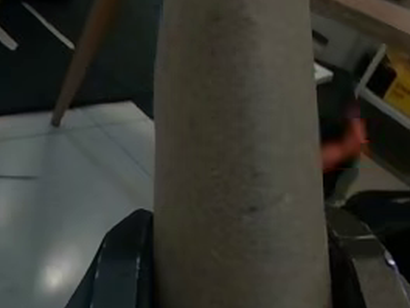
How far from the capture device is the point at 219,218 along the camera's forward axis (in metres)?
0.077

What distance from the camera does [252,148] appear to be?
81mm

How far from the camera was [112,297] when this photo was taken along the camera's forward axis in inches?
3.00

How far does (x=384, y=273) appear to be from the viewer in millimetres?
79

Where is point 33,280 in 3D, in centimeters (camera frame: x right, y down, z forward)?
(-28.6, 21.0, 104.2)

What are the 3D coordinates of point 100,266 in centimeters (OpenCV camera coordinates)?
(-1.4, 1.5, 8.4)

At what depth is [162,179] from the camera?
88 millimetres

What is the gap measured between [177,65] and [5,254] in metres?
1.048

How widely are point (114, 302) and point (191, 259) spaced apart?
0.011 meters

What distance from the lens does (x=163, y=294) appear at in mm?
79

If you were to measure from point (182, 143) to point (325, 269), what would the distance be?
0.024 m

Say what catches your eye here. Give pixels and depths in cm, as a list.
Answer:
- cardboard tube (237, 221): 7.7 cm

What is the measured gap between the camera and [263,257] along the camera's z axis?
0.075 m

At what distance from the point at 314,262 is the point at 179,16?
0.040 meters

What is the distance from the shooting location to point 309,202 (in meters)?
0.081
